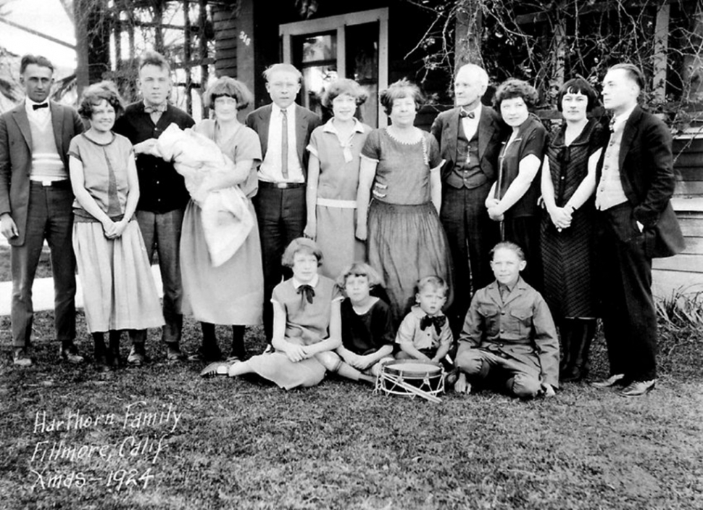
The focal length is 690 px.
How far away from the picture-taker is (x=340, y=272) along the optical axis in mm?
4172

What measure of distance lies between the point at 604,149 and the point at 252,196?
2.03 metres

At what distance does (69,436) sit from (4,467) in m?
0.36

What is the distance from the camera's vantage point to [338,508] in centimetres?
231

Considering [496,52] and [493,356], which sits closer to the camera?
[493,356]

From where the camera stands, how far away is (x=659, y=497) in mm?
2455

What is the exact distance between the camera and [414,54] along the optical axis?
324 inches

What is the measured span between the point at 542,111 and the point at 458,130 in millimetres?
2047

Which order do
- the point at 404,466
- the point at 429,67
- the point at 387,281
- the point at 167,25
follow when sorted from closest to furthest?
the point at 404,466 < the point at 387,281 < the point at 429,67 < the point at 167,25

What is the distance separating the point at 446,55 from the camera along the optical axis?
6.45m

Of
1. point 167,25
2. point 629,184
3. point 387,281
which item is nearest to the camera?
point 629,184

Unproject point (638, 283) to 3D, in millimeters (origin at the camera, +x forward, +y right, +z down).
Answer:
(3590, 1487, 146)

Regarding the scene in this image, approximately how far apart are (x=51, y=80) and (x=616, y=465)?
12.3ft

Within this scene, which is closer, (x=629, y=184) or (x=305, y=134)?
(x=629, y=184)

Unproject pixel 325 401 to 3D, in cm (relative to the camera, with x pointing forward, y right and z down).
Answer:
(348, -13, 73)

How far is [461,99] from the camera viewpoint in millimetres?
4109

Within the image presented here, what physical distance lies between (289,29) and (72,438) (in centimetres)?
737

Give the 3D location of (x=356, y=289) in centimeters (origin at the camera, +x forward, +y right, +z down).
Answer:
(392, 3, 20)

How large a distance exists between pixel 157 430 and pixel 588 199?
2470 millimetres

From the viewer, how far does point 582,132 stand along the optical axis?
12.3ft

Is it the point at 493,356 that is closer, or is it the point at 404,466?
the point at 404,466

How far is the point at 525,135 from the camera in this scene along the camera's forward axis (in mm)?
3898

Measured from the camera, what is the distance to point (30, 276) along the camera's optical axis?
4176 mm
